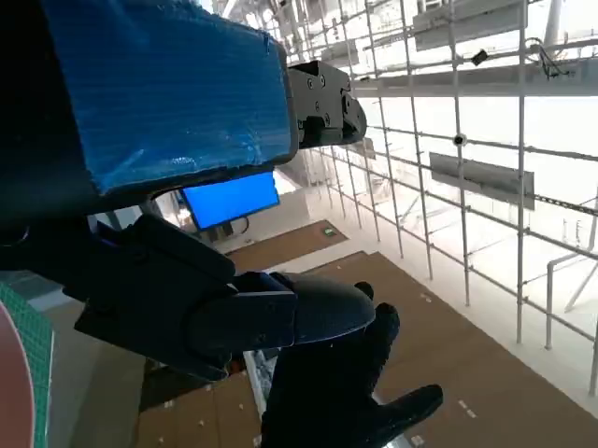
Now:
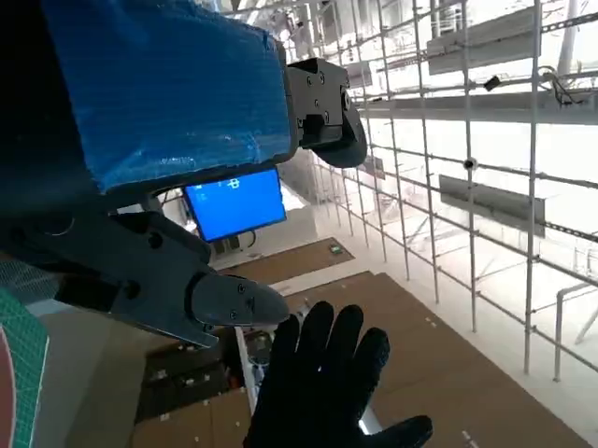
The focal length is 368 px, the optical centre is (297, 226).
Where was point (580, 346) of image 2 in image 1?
[570, 314]
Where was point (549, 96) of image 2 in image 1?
[537, 68]
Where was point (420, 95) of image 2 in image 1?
[407, 72]
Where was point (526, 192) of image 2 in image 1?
[515, 166]
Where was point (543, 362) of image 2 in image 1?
[535, 331]
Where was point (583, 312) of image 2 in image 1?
[572, 281]
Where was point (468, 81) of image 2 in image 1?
[456, 56]
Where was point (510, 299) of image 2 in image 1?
[502, 272]
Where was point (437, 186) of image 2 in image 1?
[428, 163]
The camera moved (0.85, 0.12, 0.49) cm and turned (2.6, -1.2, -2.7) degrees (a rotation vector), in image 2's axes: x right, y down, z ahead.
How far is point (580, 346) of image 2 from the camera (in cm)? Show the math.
In image 1: (570, 314)
Lens distortion: small
With the camera's turn undone = (570, 314) rotated by (-2.6, 1.2, 2.7) degrees = (581, 347)
Shift in x = 581 − 580 = 1 px, too small to triangulate
Estimated depth ≈ 250.9 cm
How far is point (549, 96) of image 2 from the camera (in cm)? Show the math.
In image 1: (537, 68)
Lens distortion: small
With the camera's turn undone = (537, 68) rotated by (-2.6, 1.2, 2.7) degrees = (551, 97)
Shift in x = 551 − 549 = 2 px, too small to triangulate
Estimated depth ≈ 215.2 cm
